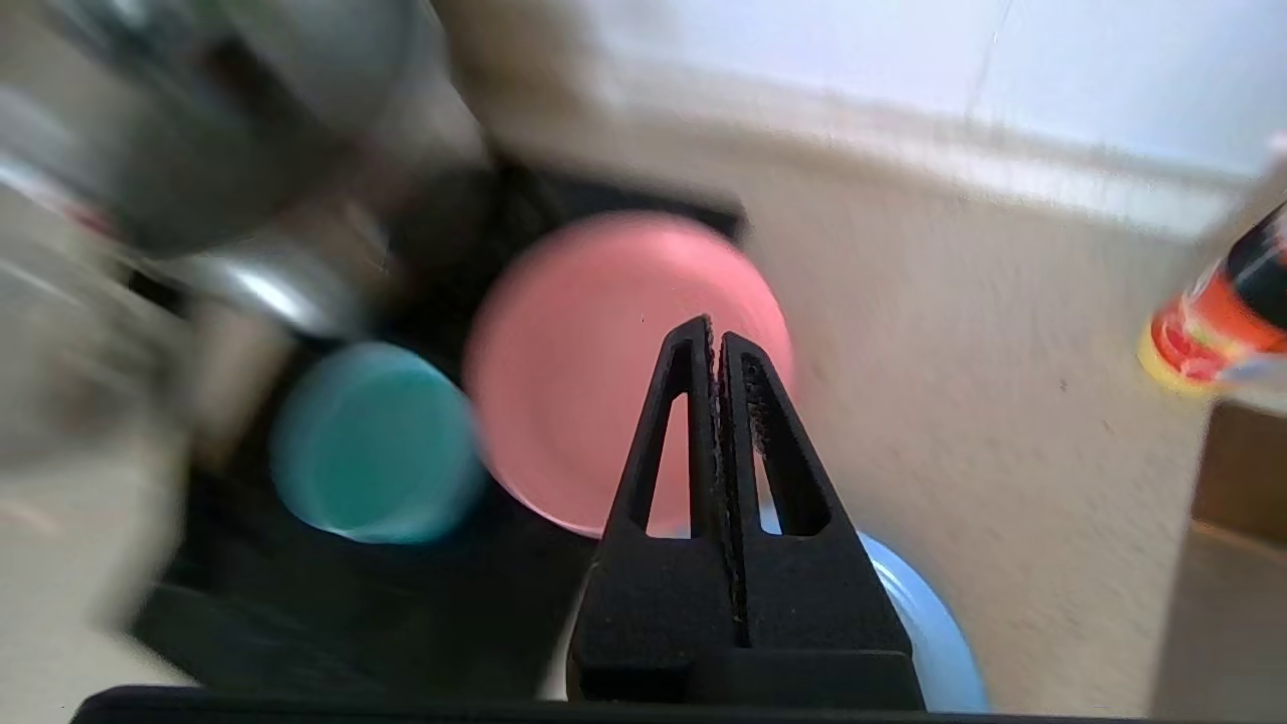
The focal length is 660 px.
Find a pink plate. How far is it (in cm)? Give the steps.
Pixel: (563, 381)
Opposite edges: (484, 451), (747, 258)
Apparent size = sqrt((747 - 484)^2 + (451 - 258)^2) = 326 px
True size: about 20.3 cm
Distance from the camera = focal length * true size / apparent size = 660 * 20.3 / 326 = 41.1 cm
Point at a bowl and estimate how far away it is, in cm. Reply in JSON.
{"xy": [373, 442], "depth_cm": 42.3}
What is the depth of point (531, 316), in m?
0.43
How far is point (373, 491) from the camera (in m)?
0.41
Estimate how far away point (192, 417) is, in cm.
47.6
